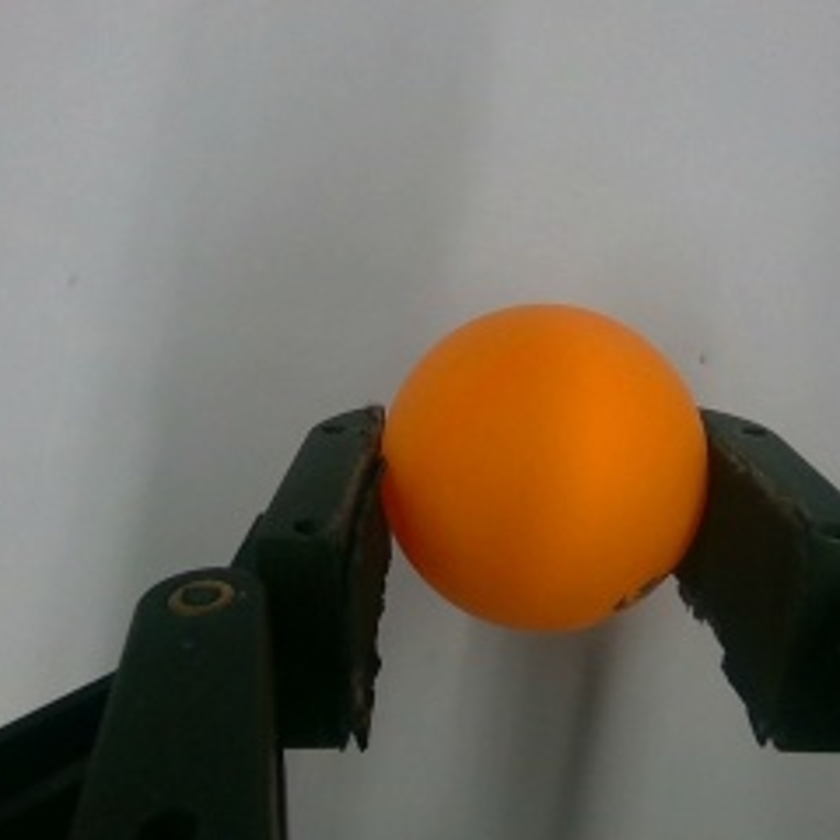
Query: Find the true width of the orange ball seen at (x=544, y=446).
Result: 3.5 centimetres.
